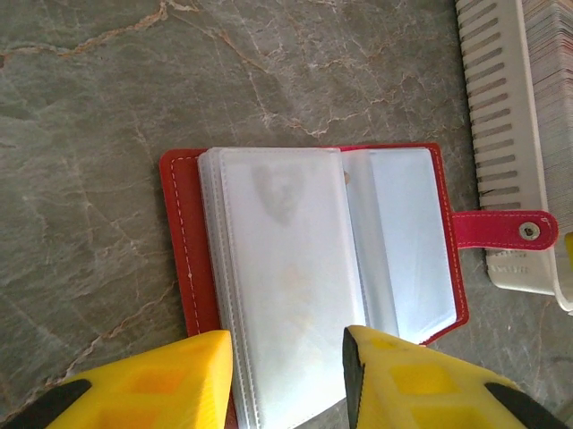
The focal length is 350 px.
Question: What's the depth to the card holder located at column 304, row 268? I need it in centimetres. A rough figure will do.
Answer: 13cm

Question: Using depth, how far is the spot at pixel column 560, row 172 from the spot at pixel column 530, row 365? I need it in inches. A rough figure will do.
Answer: 6in

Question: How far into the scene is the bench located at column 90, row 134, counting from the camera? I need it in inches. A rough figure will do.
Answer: 4in

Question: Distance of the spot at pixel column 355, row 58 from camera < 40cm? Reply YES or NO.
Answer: YES

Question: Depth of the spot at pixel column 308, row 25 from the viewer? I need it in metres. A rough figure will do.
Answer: 0.16m

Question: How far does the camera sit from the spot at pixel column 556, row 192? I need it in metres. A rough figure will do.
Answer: 0.19m

